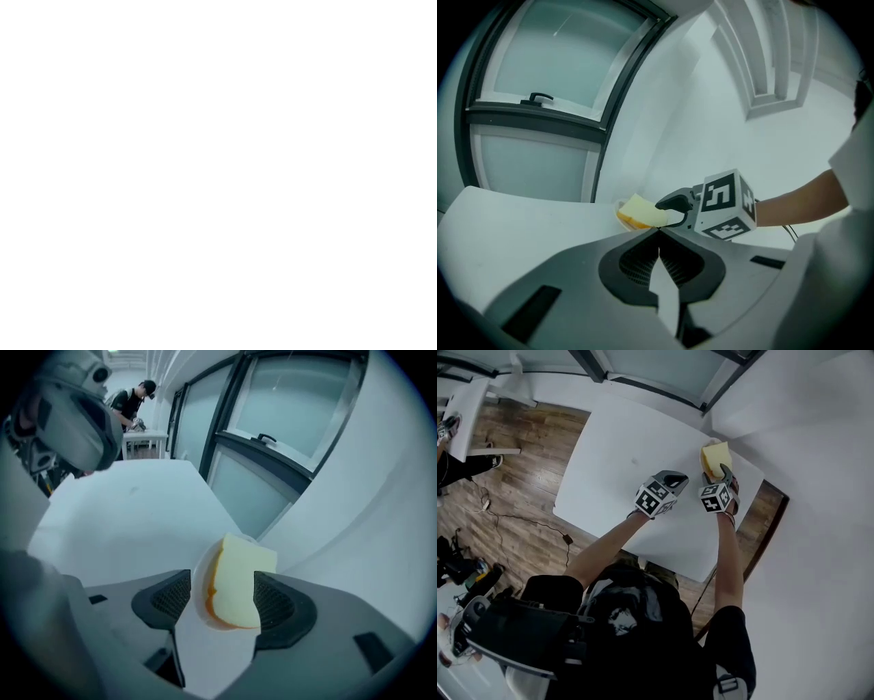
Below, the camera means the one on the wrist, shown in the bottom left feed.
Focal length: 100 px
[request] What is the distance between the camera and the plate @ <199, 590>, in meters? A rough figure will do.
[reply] 0.13 meters
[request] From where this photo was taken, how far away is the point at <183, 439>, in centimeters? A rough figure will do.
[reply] 147 centimeters
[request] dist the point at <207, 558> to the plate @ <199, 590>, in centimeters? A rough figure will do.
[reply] 6 centimeters
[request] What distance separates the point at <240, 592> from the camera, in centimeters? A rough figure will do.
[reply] 14 centimeters
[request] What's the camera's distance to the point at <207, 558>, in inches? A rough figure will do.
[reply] 7 inches
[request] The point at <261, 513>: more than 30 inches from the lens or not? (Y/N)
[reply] N
